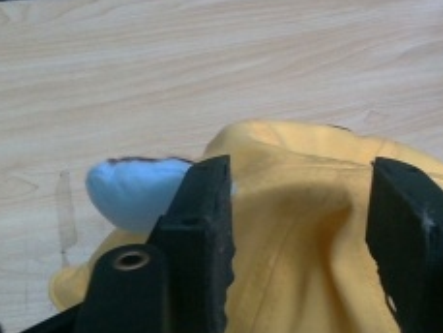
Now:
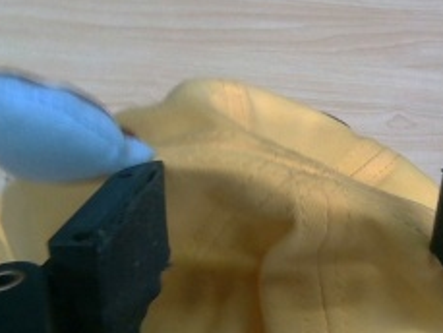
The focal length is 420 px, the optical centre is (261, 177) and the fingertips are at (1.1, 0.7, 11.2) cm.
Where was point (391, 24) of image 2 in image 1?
[341, 38]
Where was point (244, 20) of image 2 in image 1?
[219, 67]
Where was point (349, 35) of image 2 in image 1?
[310, 57]
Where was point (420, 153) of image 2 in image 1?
[402, 137]
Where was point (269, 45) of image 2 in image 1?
[247, 82]
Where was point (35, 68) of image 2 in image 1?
[56, 153]
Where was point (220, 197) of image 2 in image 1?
[286, 208]
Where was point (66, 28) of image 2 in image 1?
[72, 113]
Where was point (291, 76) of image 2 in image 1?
[273, 103]
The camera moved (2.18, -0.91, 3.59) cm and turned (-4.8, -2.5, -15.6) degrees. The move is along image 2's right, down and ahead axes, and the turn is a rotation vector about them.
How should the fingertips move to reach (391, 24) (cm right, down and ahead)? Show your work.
Match in image 1: (341, 38)
Lens distortion: small, but the parallax is too slight for a reliable depth
Depth: about 32.5 cm
Right of the camera: about 10.2 cm
Down from the camera: about -11.9 cm
Offset = (right, down, depth) - fingertips = (10.2, -11.9, 32.5) - (1.1, 0.7, 11.2) = (9.1, -12.6, 21.3) cm
Would closing now pinch that exact spot? no
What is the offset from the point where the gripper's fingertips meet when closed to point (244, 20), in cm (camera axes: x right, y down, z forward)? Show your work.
Match in image 1: (219, 67)
Lens distortion: small
Without the rotation = (219, 67) rotated by (4.8, 2.5, 15.6) degrees = (273, 24)
Shift in x = 273 - 244 = 29 px
Pixels from centre = 273 - 261 = 12 px
Depth = (focal length * move right - pixels from centre * move ahead) / shift = (420 * 2.18 - 12 * 3.59) / 29 = (915.6 - 43.08) / 29 = 872.52 / 29 = 30.1 cm
Right of the camera = (x - centre x) * depth / focal length = (244 - 261) * 30.1 / 420 = -1.2 cm
Down from the camera = (y - centre y) * depth / focal length = (20 - 177) * 30.1 / 420 = -11.3 cm
Offset = (right, down, depth) - fingertips = (-1.2, -11.3, 30.1) - (1.1, 0.7, 11.2) = (-2.3, -12.0, 18.9) cm
Would closing now pinch that exact spot? no
